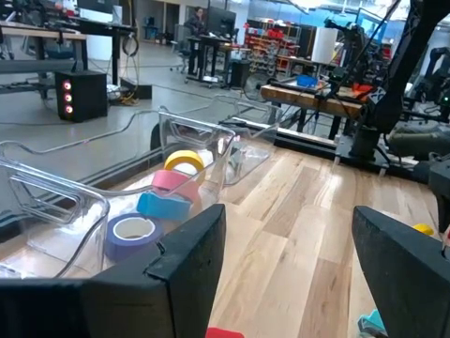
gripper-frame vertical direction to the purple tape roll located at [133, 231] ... Down
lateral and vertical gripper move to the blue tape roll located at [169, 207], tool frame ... Left: 12.5 centimeters and down: 11.1 centimeters
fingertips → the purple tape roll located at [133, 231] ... 27.3 centimeters
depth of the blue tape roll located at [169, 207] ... 36.6 centimeters
